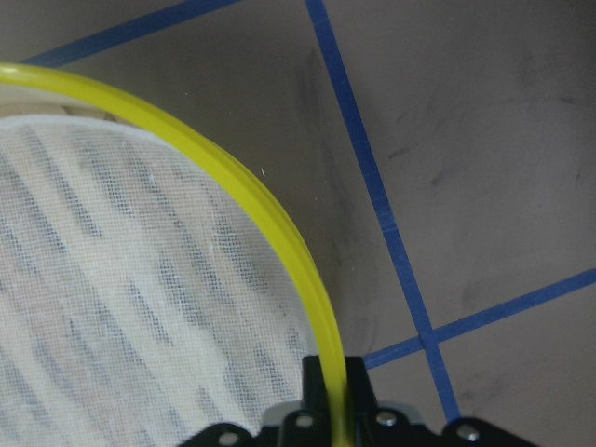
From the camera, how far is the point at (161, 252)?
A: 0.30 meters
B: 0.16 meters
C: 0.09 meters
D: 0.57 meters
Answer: B
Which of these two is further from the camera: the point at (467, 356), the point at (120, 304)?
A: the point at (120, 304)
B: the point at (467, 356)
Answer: B
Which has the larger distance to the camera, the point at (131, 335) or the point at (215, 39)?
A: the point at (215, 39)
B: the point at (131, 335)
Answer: A
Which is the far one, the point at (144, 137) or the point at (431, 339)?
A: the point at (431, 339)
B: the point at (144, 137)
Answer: A
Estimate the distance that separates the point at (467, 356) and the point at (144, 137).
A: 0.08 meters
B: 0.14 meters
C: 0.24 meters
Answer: C
